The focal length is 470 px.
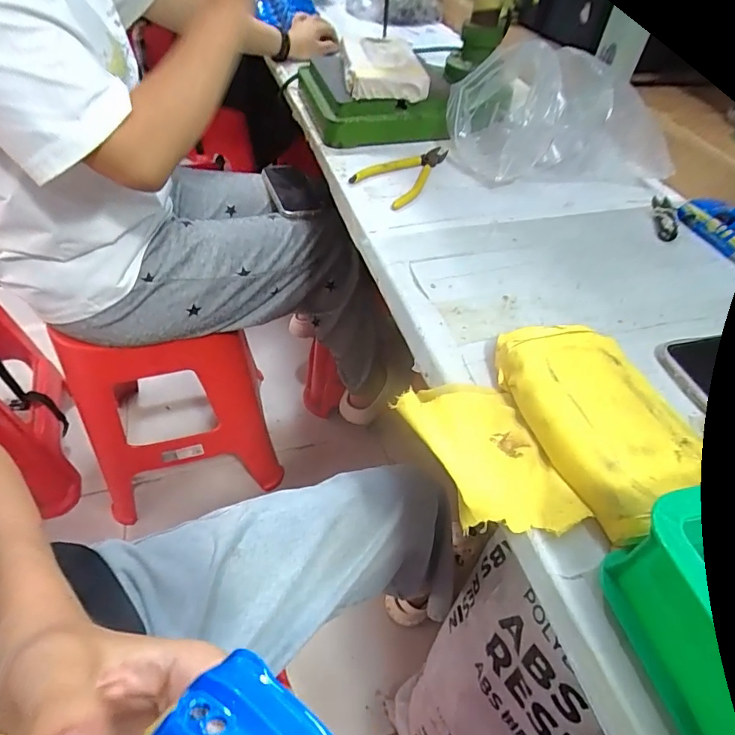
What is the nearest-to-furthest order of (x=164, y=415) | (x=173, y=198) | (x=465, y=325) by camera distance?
(x=465, y=325) < (x=173, y=198) < (x=164, y=415)

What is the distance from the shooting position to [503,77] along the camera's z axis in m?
0.64

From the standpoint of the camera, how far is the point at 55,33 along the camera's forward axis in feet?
1.35

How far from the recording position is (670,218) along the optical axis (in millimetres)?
559

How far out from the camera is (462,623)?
692mm

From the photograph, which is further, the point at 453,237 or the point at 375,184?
the point at 375,184

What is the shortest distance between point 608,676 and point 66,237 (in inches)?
26.58

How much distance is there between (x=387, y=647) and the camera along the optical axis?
889 mm

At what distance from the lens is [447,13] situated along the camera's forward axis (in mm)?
1183

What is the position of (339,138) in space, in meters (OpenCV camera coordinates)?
(-0.038, -0.310, 0.636)

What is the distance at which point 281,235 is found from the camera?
77.9 centimetres

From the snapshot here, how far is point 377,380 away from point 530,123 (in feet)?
2.00

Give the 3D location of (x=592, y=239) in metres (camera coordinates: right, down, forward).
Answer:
(0.254, -0.144, 0.532)

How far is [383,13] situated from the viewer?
3.798 ft

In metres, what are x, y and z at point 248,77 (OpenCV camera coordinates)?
(-0.242, -0.591, 0.959)

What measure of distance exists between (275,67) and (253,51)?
0.06 metres

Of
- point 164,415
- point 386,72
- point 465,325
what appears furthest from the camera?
point 164,415

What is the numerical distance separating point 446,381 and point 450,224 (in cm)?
23.4

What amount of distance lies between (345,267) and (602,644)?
0.70m

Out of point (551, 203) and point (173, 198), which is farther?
point (173, 198)

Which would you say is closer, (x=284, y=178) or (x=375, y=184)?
(x=375, y=184)

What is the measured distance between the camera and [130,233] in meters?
0.63

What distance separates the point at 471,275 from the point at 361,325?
46.9 cm
